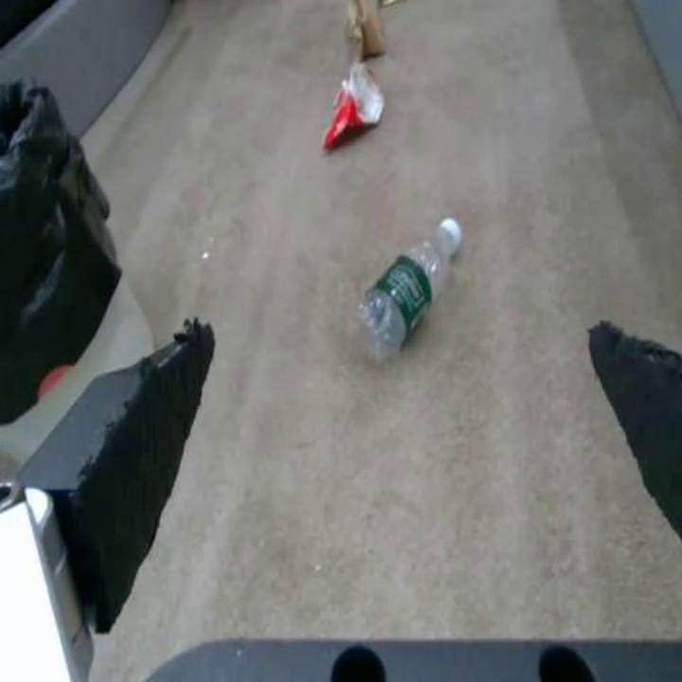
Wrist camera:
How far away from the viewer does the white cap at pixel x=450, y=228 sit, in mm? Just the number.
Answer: 593
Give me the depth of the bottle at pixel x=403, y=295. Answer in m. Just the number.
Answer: 0.519
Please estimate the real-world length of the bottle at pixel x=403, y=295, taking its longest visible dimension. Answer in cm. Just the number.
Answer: 17.6
